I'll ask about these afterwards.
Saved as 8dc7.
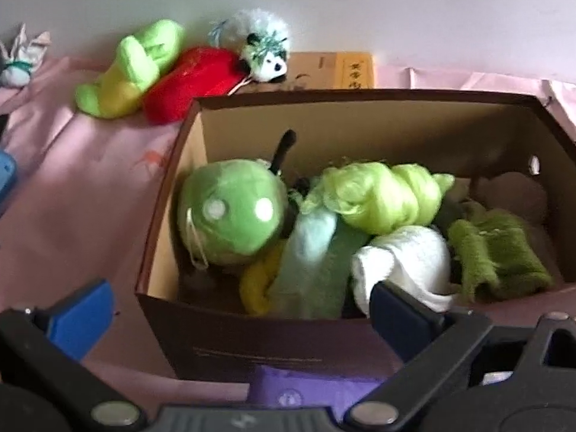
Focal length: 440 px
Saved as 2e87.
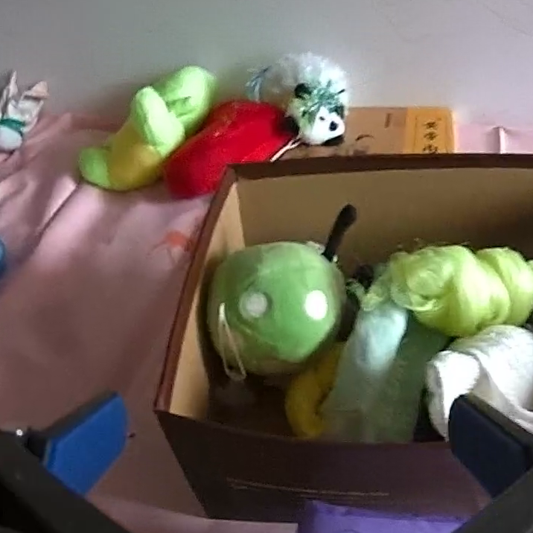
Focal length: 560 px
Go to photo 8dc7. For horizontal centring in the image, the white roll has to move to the left.
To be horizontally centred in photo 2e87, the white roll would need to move left.
